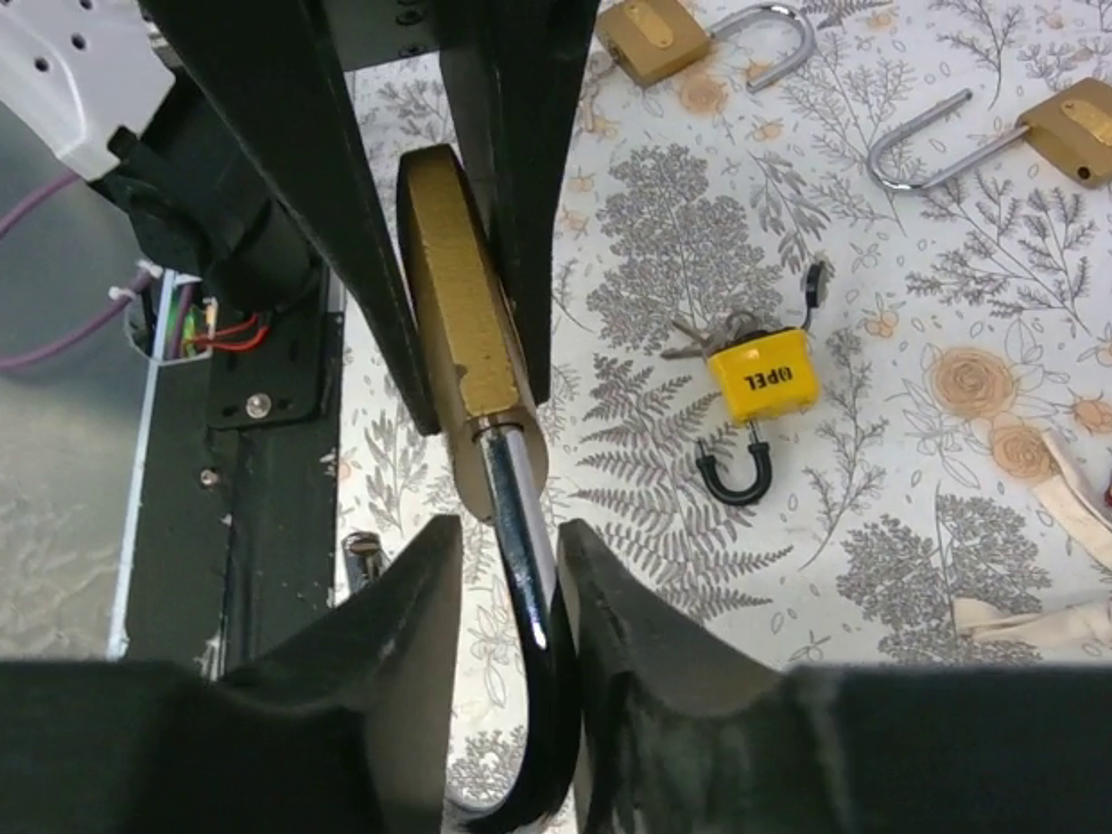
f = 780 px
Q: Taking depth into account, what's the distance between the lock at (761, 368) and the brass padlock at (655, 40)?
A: Approx. 25.0 cm
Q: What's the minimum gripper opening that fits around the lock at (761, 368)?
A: Approx. 4.4 cm
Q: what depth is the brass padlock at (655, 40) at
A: Approx. 49.3 cm
